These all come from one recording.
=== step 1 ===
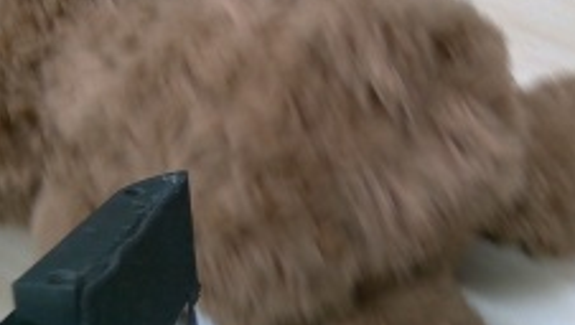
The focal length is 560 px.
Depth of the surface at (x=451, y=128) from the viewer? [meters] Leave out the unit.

0.166

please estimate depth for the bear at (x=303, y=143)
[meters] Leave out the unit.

0.166

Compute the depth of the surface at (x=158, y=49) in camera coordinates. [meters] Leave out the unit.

0.189

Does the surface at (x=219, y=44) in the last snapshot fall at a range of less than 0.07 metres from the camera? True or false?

False

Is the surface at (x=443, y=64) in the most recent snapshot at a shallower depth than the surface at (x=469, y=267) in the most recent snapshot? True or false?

True

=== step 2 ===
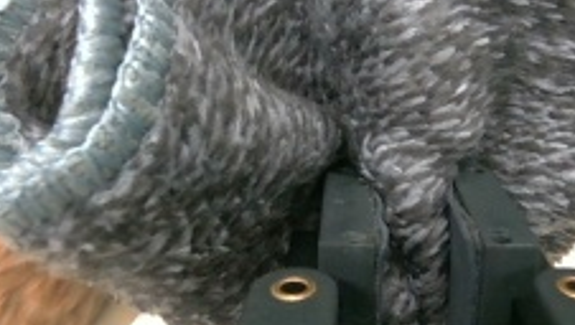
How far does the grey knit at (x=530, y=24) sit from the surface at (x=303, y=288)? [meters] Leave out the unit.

0.051

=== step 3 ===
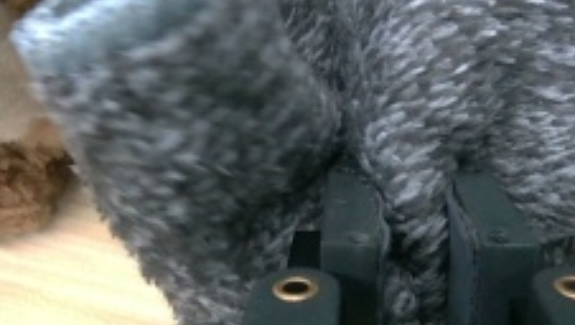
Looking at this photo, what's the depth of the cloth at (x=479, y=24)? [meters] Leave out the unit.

0.084

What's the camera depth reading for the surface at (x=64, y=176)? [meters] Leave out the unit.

0.216

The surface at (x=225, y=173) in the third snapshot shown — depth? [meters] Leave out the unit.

0.085

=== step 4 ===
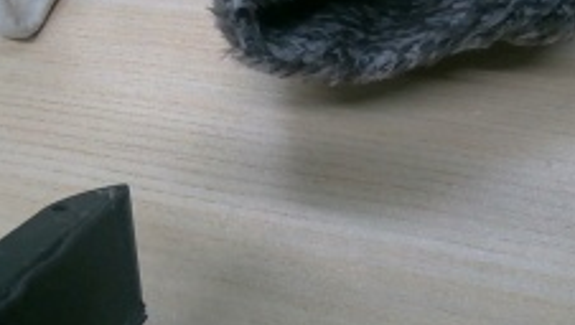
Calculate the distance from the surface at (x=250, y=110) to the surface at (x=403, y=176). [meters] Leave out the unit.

0.038

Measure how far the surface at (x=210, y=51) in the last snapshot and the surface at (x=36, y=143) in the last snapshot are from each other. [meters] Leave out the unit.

0.045

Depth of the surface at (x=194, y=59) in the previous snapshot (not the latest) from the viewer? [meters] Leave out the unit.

0.074

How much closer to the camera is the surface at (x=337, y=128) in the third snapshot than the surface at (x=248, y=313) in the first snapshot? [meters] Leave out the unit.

0.079

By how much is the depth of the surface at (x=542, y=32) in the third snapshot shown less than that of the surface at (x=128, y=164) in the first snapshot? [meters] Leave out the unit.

0.102

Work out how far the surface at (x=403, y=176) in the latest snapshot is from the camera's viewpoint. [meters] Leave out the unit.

0.111

